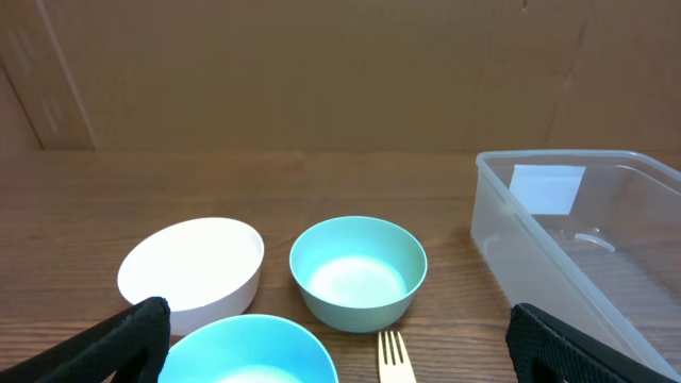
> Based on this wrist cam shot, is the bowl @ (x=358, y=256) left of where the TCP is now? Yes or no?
no
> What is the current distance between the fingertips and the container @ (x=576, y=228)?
42.2 cm
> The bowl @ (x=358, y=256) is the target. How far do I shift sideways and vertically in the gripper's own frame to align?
right by 1.7 cm, then down by 14.4 cm
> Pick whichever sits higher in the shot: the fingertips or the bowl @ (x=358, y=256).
the bowl @ (x=358, y=256)
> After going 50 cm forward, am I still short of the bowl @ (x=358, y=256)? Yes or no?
no
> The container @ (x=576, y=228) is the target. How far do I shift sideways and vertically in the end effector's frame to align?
right by 28.0 cm, then down by 14.6 cm
